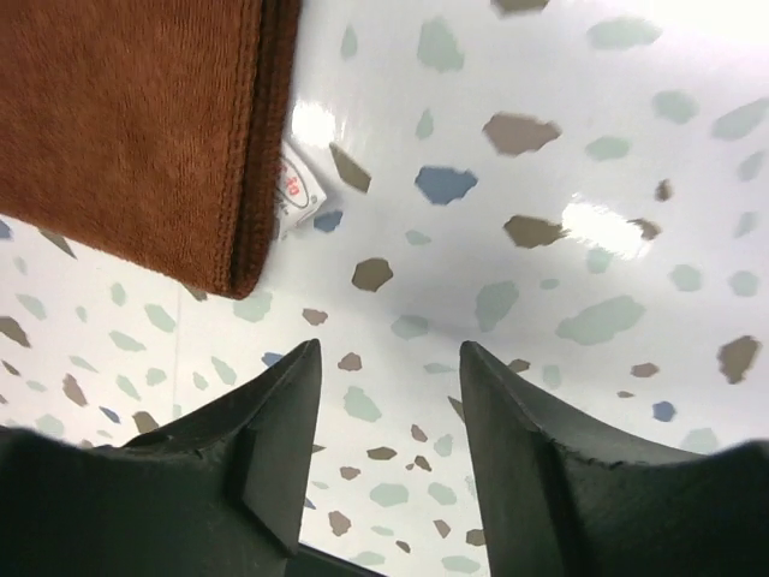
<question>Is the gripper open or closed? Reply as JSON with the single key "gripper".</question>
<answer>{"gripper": "open"}</answer>
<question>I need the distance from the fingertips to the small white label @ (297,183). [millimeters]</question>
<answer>64</answer>
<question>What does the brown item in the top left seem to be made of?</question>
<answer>Soft fabric, like towelling</answer>
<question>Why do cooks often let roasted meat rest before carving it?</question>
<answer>Resting helps the meat hold on to its juices, so less runs out when it is cut.</answer>
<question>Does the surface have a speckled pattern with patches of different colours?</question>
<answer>Yes, it does</answer>
